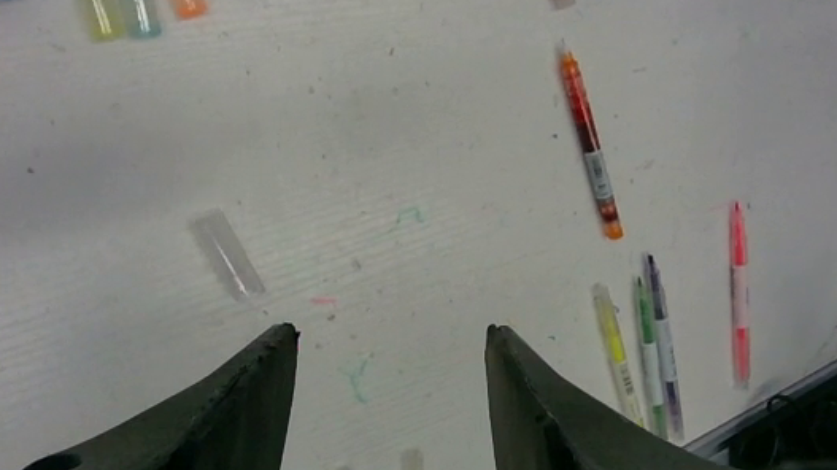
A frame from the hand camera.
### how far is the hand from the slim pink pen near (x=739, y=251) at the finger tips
14.3 inches

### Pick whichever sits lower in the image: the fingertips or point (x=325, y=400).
point (x=325, y=400)

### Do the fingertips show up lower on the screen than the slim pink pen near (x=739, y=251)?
yes

